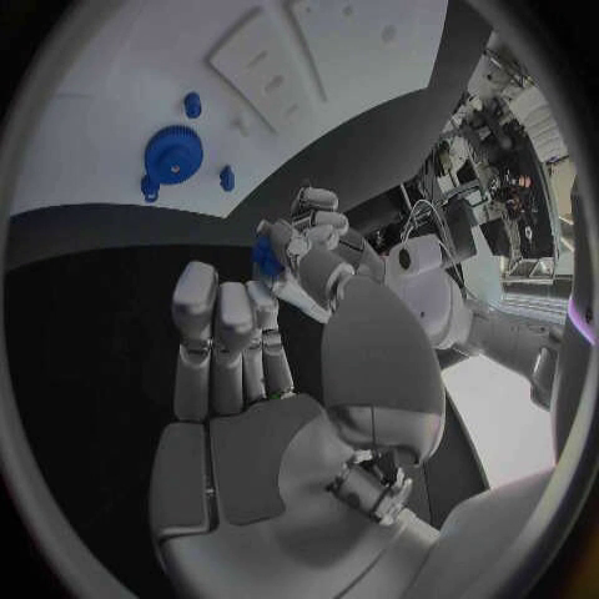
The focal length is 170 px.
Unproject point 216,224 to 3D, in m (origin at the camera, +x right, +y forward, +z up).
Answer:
(-0.156, 0.307, 0.122)

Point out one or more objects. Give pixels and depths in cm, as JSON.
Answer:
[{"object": "blue gear", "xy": [172, 154], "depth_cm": 10.8}]

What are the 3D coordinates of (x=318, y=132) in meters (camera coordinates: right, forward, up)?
(0.034, 0.189, 0.185)

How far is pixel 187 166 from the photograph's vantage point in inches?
5.09

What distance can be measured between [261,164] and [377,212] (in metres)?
1.363

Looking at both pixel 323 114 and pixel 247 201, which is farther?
pixel 247 201

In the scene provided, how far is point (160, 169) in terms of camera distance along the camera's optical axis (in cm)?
11.1

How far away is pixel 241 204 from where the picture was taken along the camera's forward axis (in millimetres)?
288

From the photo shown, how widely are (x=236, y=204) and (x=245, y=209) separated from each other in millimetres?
39

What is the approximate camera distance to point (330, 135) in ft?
0.668

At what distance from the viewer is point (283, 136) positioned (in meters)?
0.177

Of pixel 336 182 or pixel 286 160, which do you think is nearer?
pixel 286 160

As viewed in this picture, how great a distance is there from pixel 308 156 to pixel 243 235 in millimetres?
252

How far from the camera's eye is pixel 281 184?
0.285m

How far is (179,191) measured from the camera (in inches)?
6.83

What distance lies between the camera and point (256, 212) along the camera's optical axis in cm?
34.7

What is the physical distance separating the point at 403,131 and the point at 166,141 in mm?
373

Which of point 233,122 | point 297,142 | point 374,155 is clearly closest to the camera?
point 233,122
